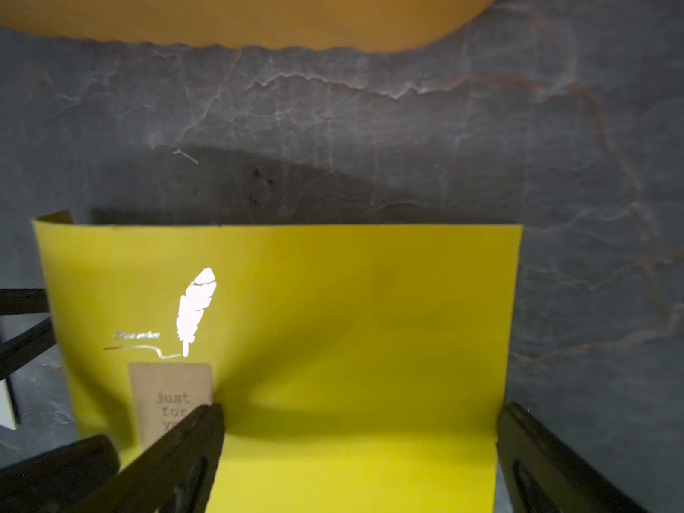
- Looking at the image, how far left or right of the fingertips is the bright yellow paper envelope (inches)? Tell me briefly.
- Around 0.2 in left.
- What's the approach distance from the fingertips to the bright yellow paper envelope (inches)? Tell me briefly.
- About 0.4 in along the axis.
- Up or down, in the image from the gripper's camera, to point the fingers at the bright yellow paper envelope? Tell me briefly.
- Direction: up.
